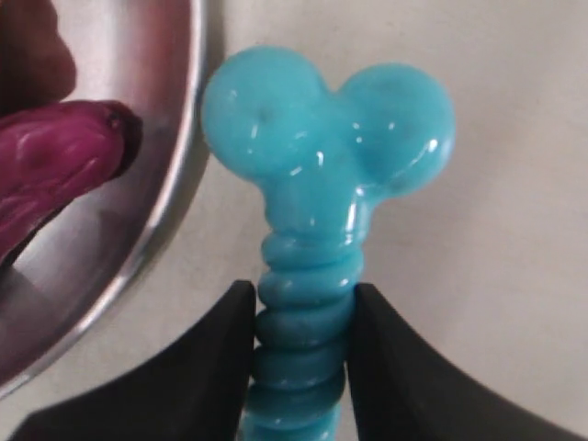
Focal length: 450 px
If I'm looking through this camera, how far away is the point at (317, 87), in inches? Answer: Approximately 3.9 inches.
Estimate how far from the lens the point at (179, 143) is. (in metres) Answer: It's roughly 0.116 metres from the lens.
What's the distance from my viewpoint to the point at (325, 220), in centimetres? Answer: 10.0 centimetres from the camera.
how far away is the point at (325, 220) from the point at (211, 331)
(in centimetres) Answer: approx 3.3 centimetres
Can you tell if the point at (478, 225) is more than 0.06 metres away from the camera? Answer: Yes.
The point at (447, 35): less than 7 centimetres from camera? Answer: No.
